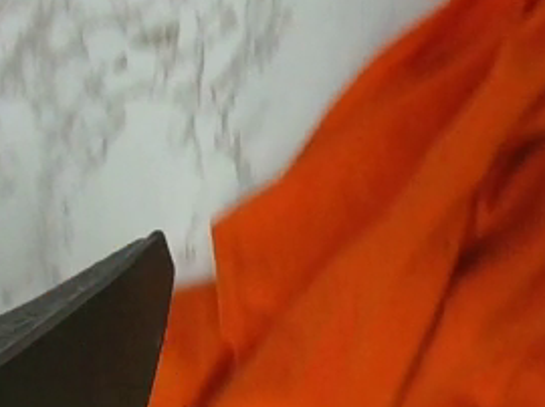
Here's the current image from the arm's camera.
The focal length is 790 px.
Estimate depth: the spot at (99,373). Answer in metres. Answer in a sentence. The spot at (99,373) lies at roughly 0.123 metres from the camera.
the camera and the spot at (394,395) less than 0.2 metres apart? no
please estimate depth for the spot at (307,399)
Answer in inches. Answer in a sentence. The camera sees the spot at (307,399) at a depth of 11.8 inches.
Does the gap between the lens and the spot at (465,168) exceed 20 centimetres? yes
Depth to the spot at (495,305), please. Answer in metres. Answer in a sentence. The spot at (495,305) has a depth from the camera of 0.273 metres.
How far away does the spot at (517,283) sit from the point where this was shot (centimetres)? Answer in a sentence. Looking through the camera, the spot at (517,283) is about 27.1 centimetres away.
